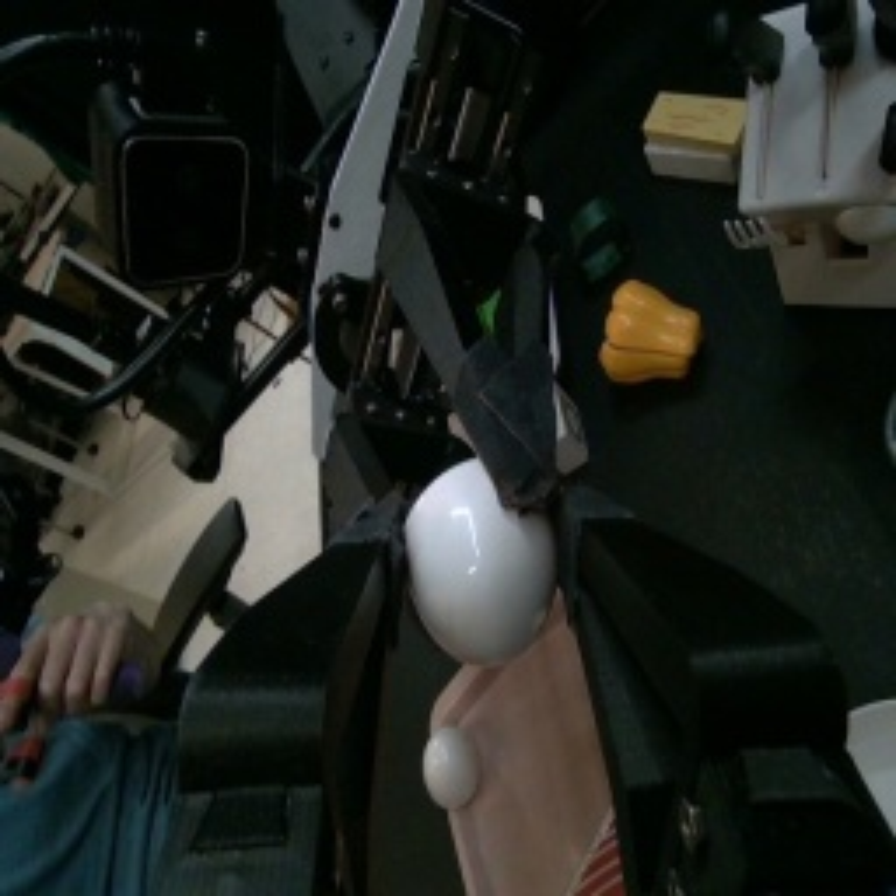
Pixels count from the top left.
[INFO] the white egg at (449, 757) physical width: 3.6 centimetres
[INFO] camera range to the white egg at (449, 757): 37.7 centimetres
